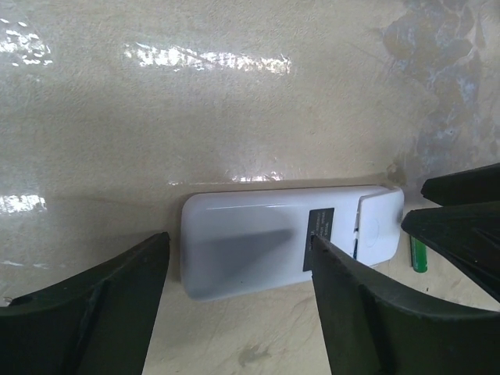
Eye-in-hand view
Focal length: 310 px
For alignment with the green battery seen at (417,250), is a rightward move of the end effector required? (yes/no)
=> yes
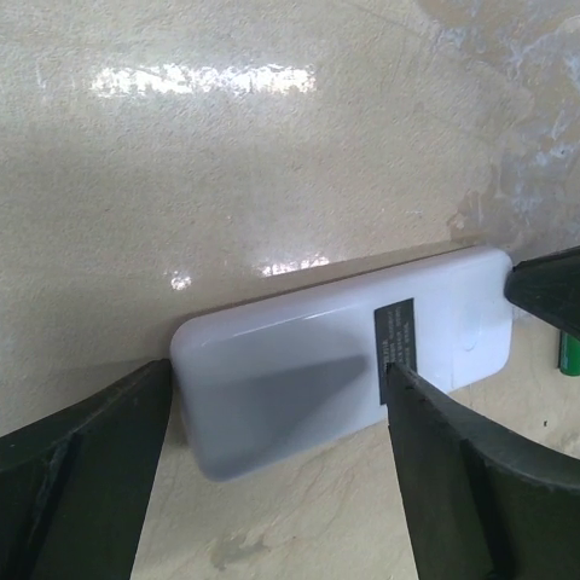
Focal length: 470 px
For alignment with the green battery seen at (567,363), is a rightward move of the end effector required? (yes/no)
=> yes
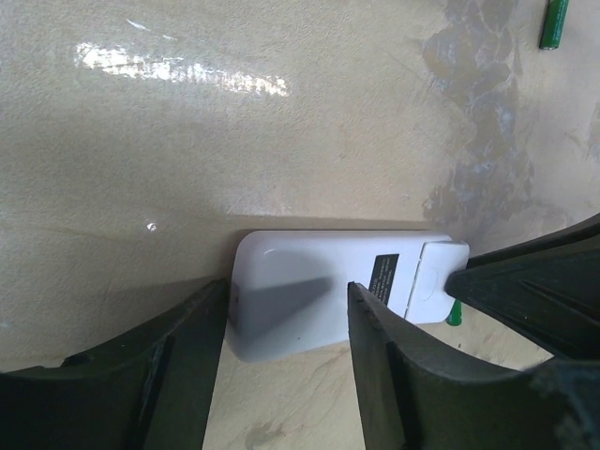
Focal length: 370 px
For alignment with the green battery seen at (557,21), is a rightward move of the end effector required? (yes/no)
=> yes
